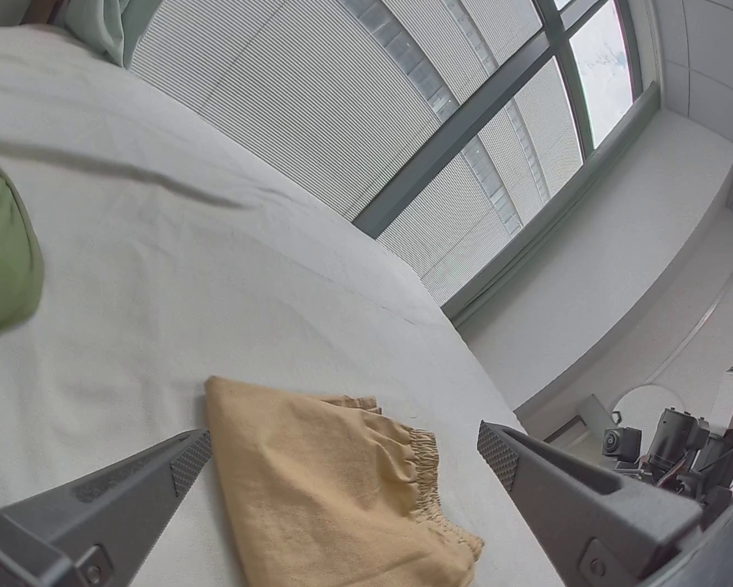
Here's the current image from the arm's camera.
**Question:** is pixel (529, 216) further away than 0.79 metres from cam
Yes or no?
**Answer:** yes

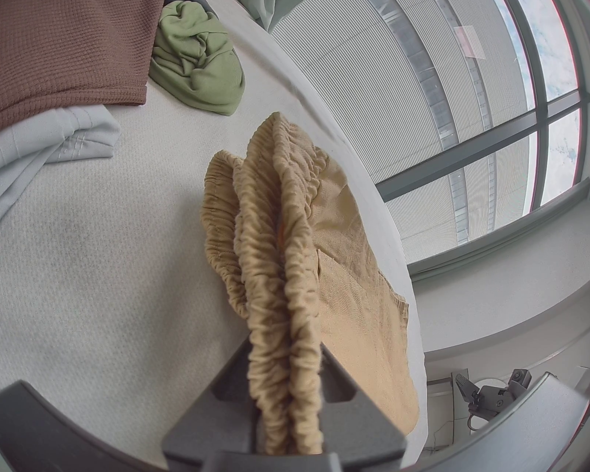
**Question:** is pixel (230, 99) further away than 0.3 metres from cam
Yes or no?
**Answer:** no

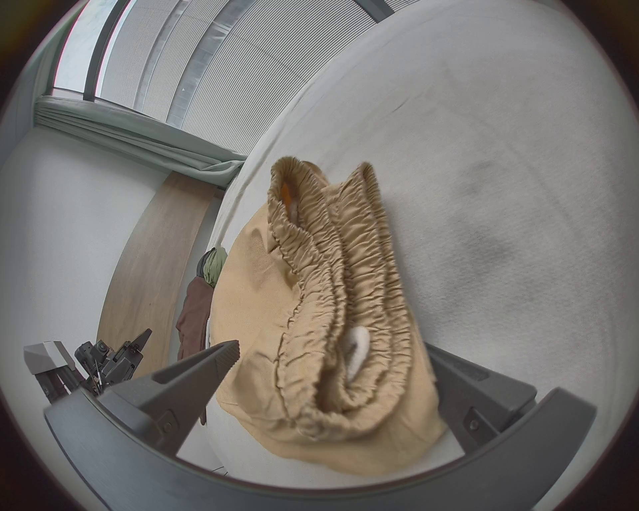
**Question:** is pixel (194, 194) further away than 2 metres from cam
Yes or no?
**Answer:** no

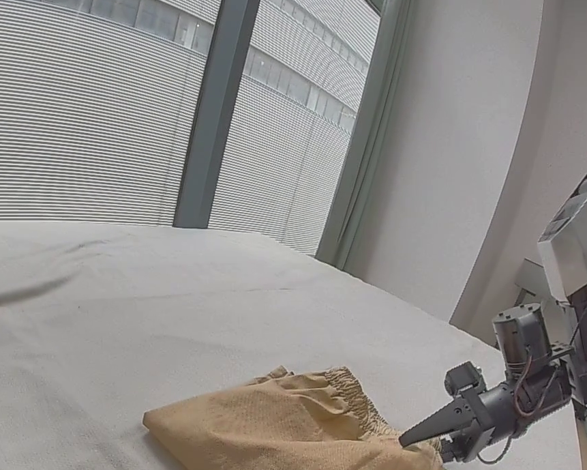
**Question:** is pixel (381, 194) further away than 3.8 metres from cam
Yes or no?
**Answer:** no

